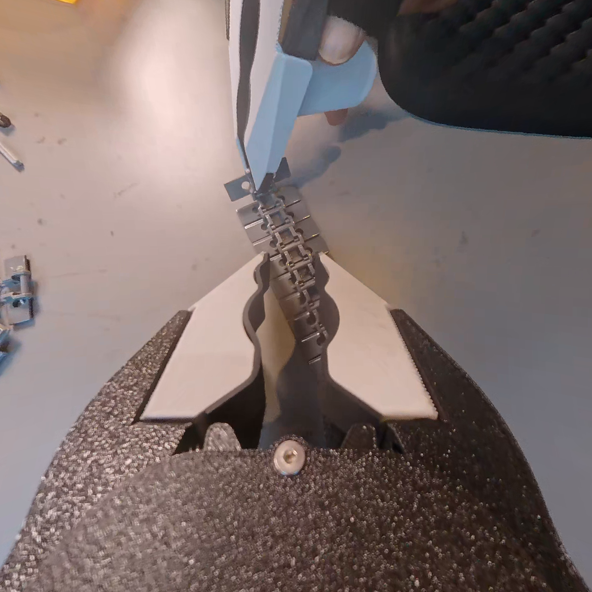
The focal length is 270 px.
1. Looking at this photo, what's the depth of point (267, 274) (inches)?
Approximately 5.1 inches.
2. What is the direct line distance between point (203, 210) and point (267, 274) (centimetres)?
The distance is about 6.8 centimetres.
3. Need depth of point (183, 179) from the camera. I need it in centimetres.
Somewhere near 16.5 centimetres.
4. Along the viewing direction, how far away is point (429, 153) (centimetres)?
Depth: 16.9 centimetres.
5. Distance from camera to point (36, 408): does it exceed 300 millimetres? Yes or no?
no
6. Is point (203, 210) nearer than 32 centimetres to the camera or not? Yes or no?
yes
